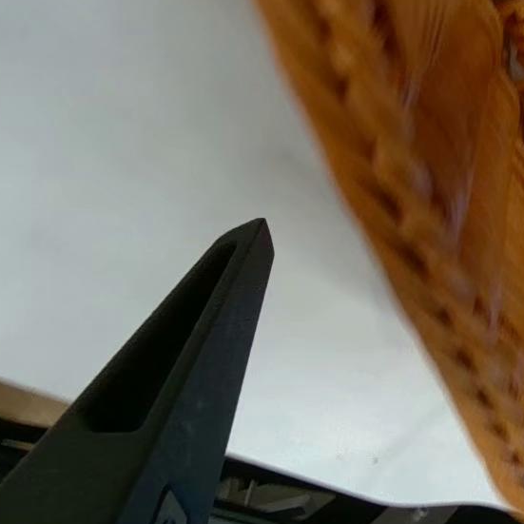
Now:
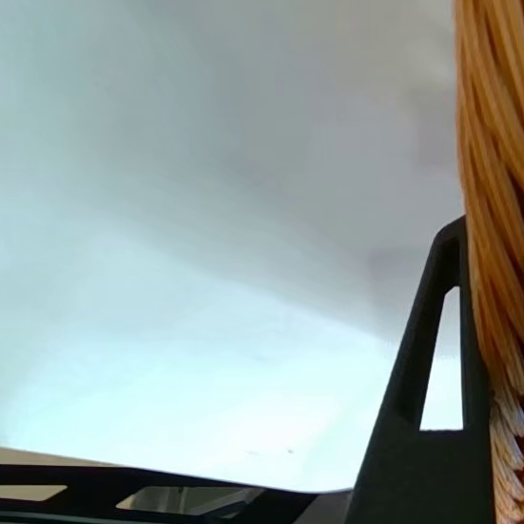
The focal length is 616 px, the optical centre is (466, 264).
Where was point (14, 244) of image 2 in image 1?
[175, 235]
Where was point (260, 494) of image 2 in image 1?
[330, 501]
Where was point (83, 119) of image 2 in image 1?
[256, 128]
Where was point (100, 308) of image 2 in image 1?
hidden
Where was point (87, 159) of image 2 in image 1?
[252, 164]
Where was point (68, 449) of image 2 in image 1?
hidden
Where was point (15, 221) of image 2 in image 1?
[181, 214]
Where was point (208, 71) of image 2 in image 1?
hidden
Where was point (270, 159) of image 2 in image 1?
hidden
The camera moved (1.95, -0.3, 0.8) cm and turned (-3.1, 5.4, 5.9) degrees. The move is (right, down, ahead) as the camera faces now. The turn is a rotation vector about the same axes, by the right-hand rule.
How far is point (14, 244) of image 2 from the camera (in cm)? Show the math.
Match in image 1: (175, 235)
Lens distortion: too large to triangulate
Estimated depth ≈ 17.3 cm
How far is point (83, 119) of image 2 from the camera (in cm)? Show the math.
Match in image 1: (256, 128)
Lens distortion: too large to triangulate
Estimated depth ≈ 15.9 cm
